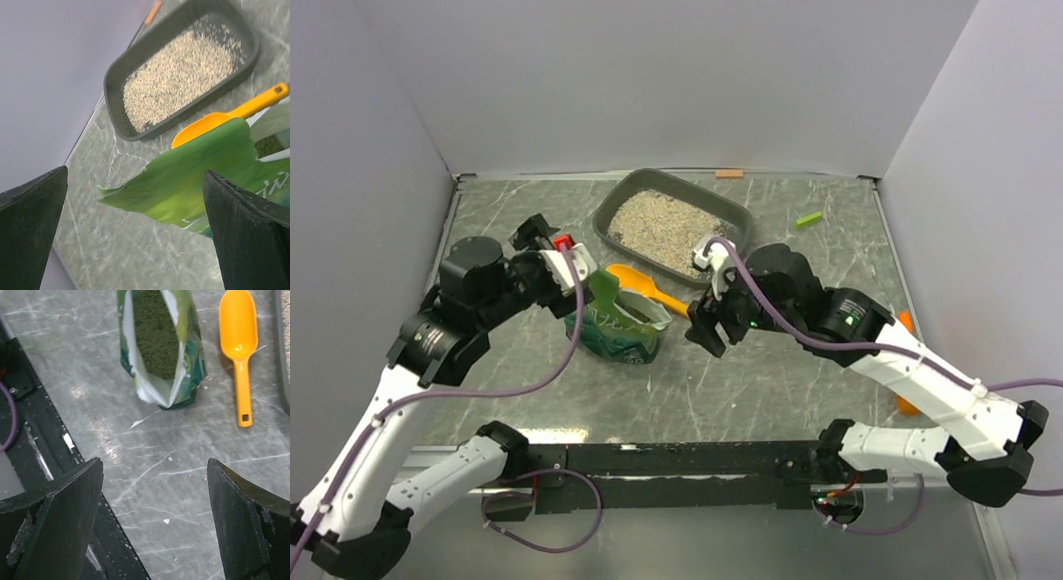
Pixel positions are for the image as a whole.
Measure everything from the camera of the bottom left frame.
Operator: whats the distance gripper tips -> the green bag @ x=189, y=365
Use cm. A rough figure will do.
Robot: 12
